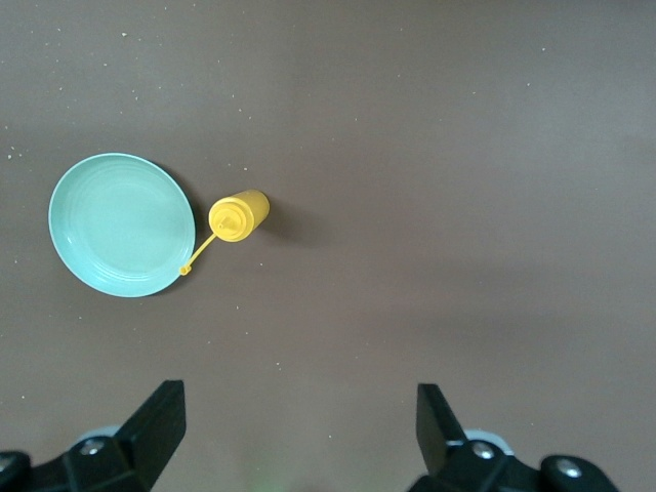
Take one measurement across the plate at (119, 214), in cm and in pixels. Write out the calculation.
Actual span ≈ 19.4 cm
Opposite edges: (86, 282), (156, 166)
Span in pixels = √((156 − 86)² + (282 − 166)²) = 135 px
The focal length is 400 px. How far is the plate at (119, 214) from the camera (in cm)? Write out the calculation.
Distance = focal length × actual span ÷ span in pixels = 400 × 19.4 ÷ 135 = 57.5 cm
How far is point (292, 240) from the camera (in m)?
0.565
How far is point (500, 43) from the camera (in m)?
0.512
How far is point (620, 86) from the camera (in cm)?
52.4
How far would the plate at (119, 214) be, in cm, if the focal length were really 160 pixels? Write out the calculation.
Distance = focal length × actual span ÷ span in pixels = 160 × 19.4 ÷ 135 = 23.0 cm
